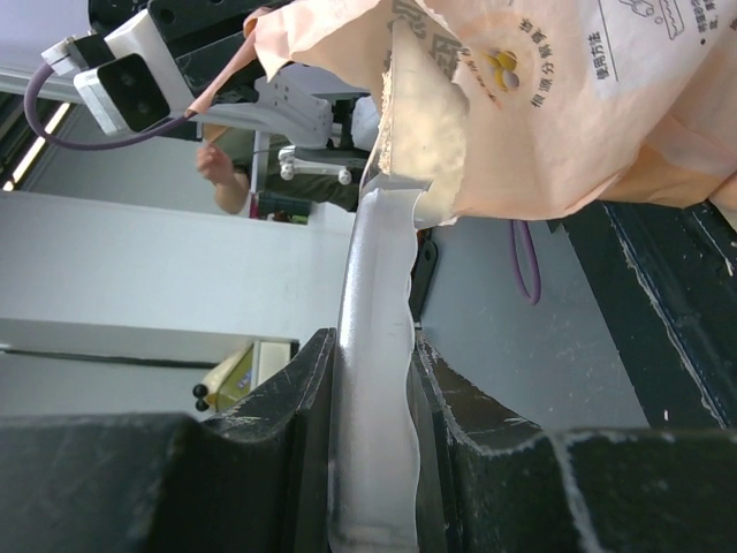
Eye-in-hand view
camera to the surface at (x=404, y=220) distance pls
Use mm. Return JSON.
Answer:
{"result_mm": 150}
camera to the surface at (x=618, y=433) distance pls
Use mm. Return JSON.
Answer:
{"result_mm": 34}
camera to the surface at (x=157, y=70) distance pls
Use mm. Return JSON.
Answer:
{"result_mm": 289}
camera to the surface at (x=577, y=121) distance pls
Use mm. Return JSON.
Answer:
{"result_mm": 188}
camera to the surface at (x=688, y=280) distance pls
Use mm. Return JSON.
Answer:
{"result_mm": 283}
camera to the surface at (x=91, y=403) distance pls
Use mm. Return JSON.
Answer:
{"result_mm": 2321}
